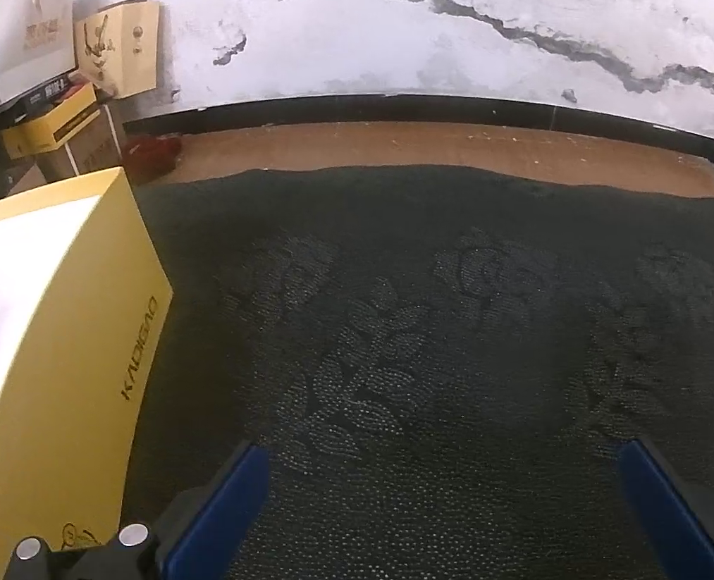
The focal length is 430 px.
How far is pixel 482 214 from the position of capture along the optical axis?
35.0 cm

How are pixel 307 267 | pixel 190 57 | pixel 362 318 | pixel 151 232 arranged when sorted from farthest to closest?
1. pixel 190 57
2. pixel 151 232
3. pixel 307 267
4. pixel 362 318

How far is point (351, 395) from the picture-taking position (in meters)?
0.240

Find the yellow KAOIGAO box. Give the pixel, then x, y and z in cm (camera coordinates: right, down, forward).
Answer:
[87,399], at (-14.2, 5.1, 18.6)

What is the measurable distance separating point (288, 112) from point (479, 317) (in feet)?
4.766

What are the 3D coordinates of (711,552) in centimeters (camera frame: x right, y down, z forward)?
(6.3, 4.9, 4.8)

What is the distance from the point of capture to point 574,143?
1.399 metres

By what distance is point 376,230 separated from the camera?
1.119ft

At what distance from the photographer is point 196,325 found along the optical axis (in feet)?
0.934

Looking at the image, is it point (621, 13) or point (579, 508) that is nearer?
point (579, 508)

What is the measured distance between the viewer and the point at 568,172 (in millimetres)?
1258

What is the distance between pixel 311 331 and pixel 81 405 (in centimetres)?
15.0

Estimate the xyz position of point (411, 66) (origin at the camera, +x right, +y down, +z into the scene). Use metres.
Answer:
(0.160, -0.783, 1.363)

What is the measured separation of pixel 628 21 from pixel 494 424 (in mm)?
1610

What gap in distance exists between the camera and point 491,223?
0.341 m

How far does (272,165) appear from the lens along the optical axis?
1.338 m

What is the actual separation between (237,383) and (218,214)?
0.182 metres

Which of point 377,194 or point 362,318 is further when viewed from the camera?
point 377,194
